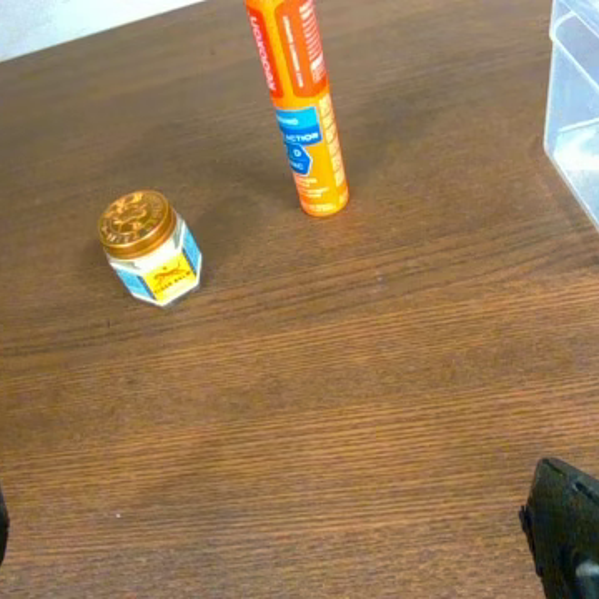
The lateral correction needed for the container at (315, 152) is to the right.
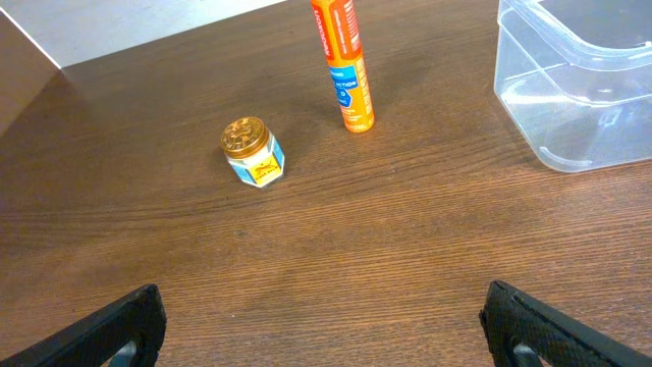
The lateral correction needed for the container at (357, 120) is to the right.
